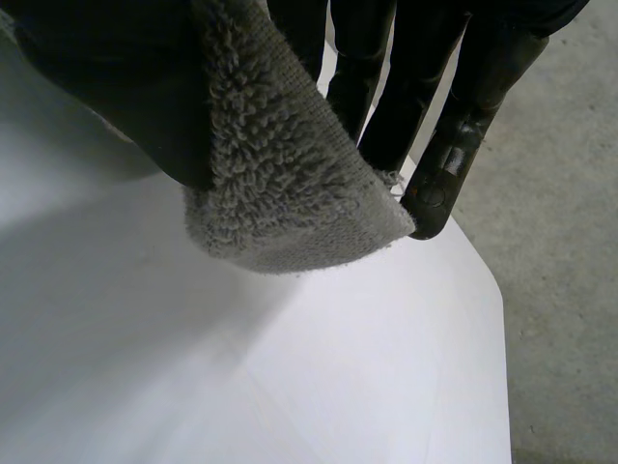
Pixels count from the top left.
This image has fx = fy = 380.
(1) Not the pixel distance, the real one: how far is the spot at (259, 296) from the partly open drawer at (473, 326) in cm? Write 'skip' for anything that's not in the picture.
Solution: skip
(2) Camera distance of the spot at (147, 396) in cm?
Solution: 15.6 centimeters
